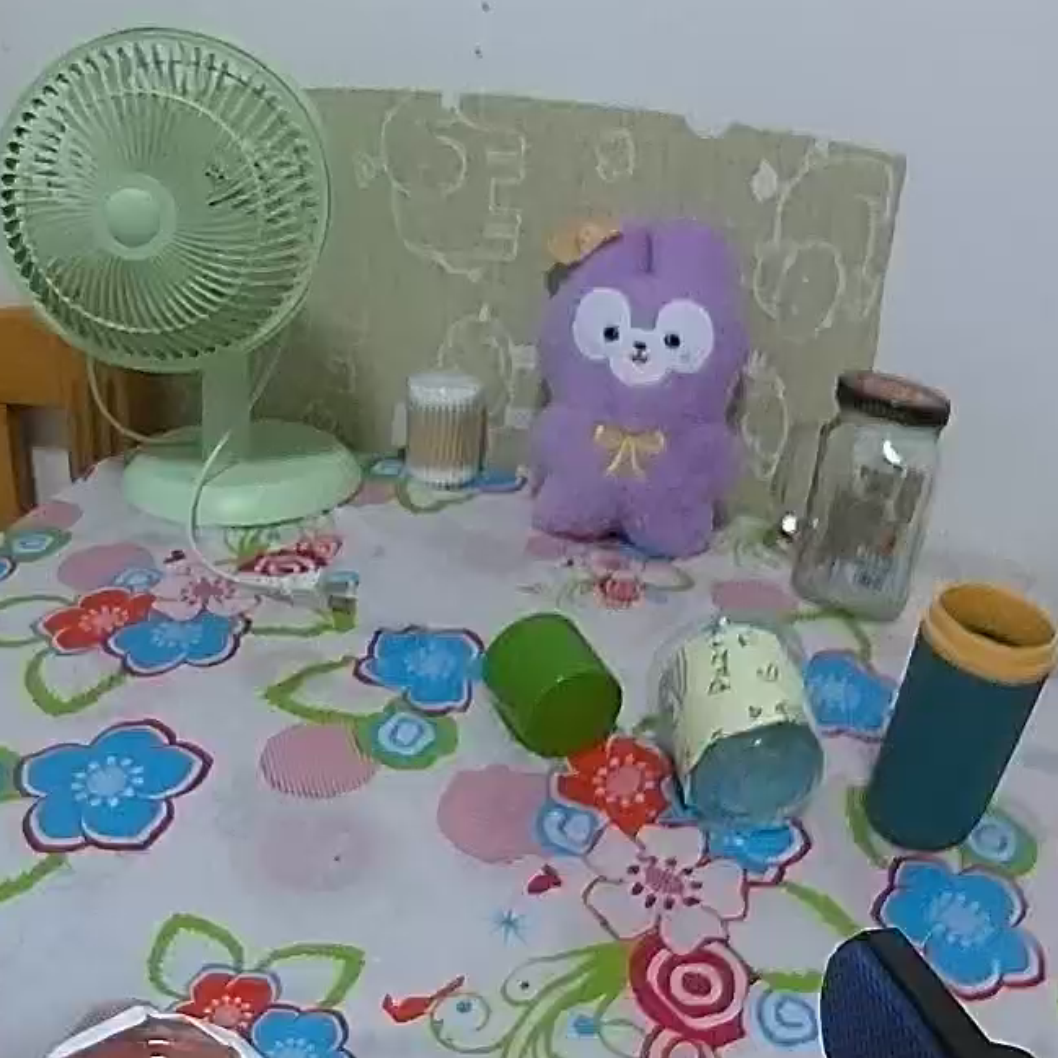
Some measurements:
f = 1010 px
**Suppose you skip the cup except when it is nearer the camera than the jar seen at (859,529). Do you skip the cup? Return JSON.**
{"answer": "no"}

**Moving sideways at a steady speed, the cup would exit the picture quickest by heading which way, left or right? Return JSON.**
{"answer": "right"}

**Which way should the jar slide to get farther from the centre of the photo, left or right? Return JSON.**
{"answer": "right"}

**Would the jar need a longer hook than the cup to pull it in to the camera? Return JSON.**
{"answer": "yes"}

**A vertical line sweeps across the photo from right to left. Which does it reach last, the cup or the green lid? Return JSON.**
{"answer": "the green lid"}

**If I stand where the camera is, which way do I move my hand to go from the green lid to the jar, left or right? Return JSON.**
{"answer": "right"}

